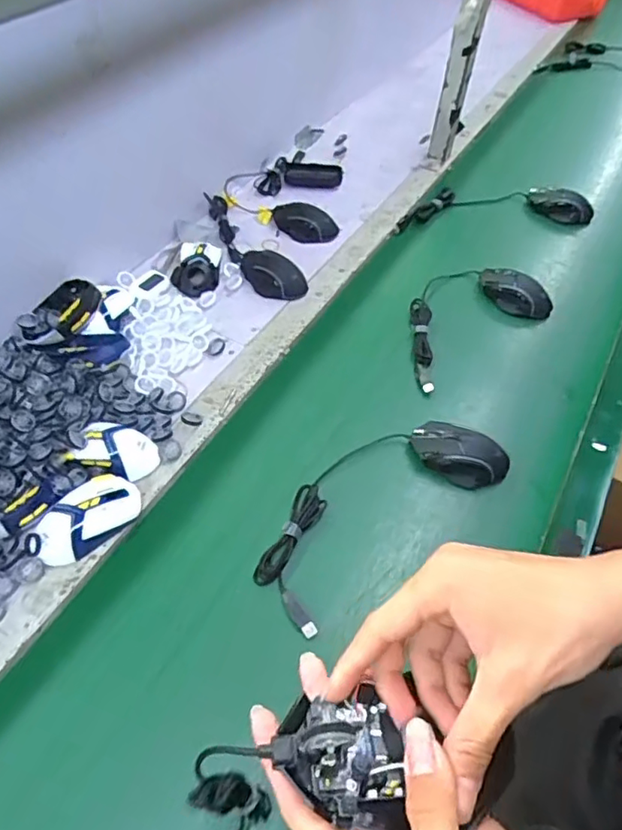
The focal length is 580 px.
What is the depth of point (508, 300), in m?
0.87
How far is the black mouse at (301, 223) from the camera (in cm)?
99.7
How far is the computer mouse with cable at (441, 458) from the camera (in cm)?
67.2
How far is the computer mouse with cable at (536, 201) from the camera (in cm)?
108.3
